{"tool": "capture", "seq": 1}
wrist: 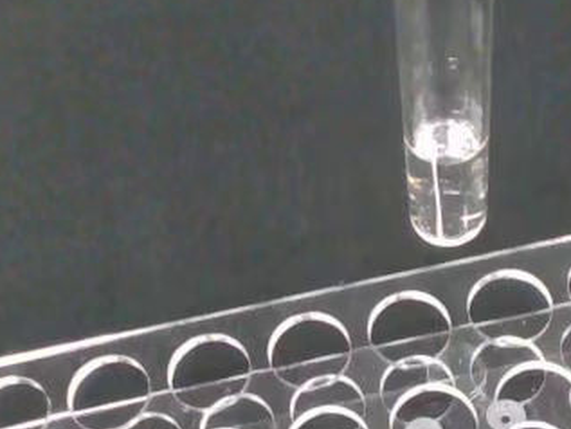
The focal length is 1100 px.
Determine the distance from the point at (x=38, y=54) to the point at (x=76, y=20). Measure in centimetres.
Roughly 2.1 centimeters
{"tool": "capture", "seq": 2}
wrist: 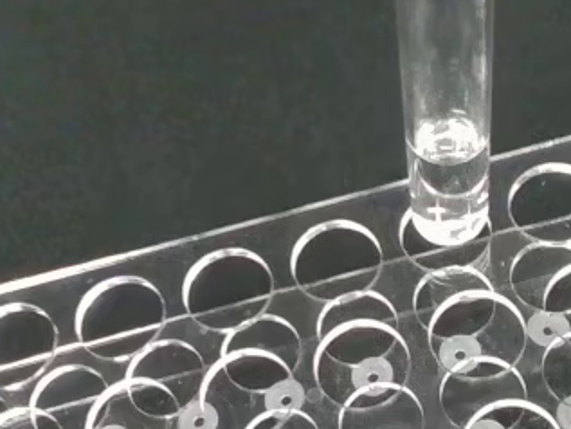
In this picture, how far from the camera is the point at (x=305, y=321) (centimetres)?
Roughly 29.0 centimeters
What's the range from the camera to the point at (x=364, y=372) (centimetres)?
Roughly 28.7 centimeters
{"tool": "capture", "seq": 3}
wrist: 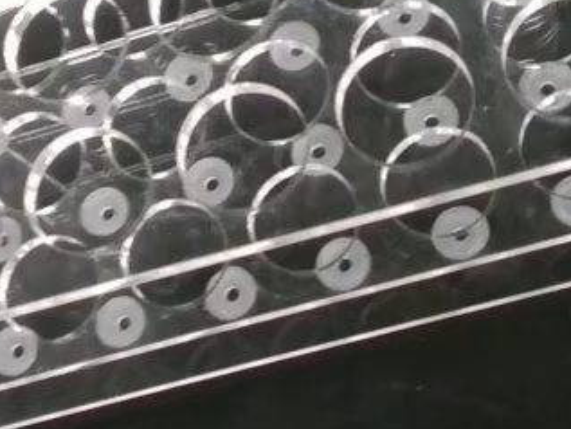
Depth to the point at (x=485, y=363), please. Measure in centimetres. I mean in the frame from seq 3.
Roughly 21.4 centimeters
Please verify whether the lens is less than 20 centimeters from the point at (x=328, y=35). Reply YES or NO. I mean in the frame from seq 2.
NO
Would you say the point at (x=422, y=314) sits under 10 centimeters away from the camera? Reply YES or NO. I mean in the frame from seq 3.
NO
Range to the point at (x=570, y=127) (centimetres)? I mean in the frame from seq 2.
Roughly 32.4 centimeters
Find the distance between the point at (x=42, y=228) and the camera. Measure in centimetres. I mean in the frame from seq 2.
Roughly 34.1 centimeters
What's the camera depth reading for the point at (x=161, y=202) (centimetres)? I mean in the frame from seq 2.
Roughly 33.8 centimeters
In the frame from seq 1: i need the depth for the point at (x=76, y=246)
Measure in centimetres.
Roughly 37.2 centimeters
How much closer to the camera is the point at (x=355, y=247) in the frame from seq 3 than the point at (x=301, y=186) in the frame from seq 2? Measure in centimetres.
10.7 centimeters
